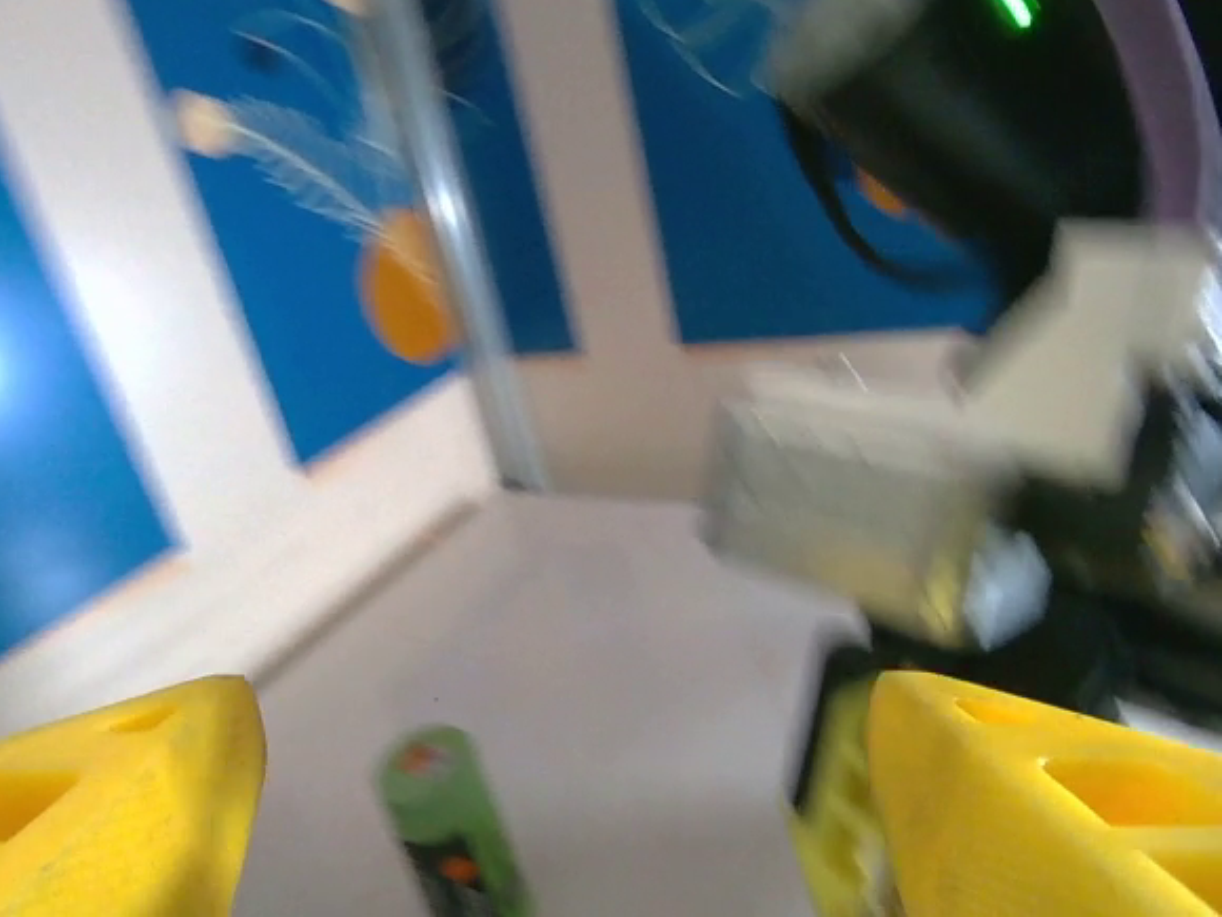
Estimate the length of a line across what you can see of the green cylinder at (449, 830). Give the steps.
Real size: about 4.4 cm
Endpoints: (404, 848), (495, 814)
Apparent size = sqrt((495 - 404)^2 + (848 - 814)^2) = 97 px
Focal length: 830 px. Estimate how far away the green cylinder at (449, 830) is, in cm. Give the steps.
Distance = focal length * real size / apparent size = 830 * 4.4 / 97 = 37.6 cm
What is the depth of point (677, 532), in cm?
74.7
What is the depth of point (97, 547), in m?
0.61
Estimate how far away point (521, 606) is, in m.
0.70
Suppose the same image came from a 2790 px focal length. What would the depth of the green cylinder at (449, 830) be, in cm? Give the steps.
Distance = focal length * real size / apparent size = 2790 * 4.4 / 97 = 126.6 cm
